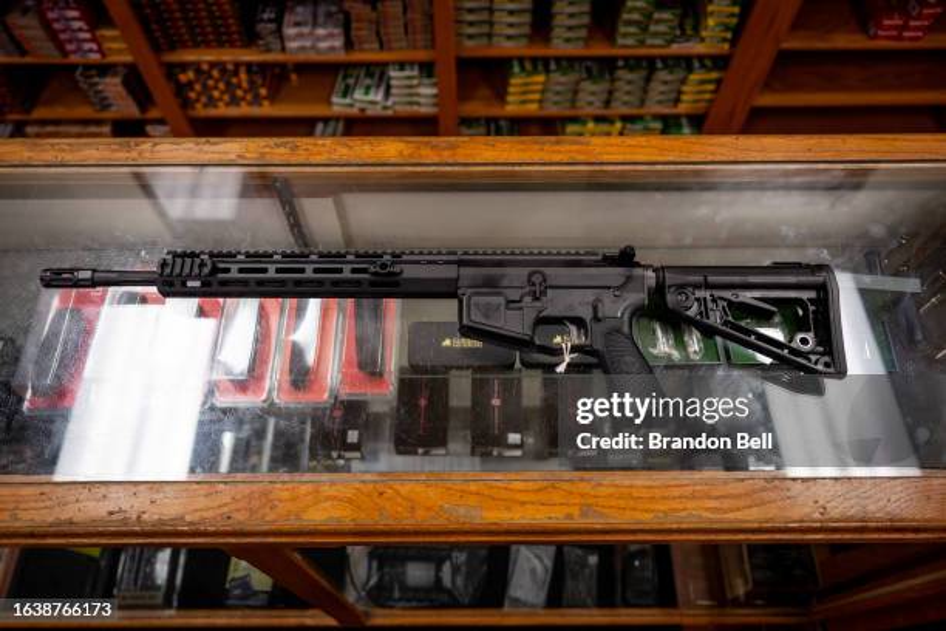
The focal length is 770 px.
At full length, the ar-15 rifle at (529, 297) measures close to 95 cm.
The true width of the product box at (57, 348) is 7 cm.
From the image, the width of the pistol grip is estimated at 5 cm.
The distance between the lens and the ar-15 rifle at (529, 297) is 92 cm.
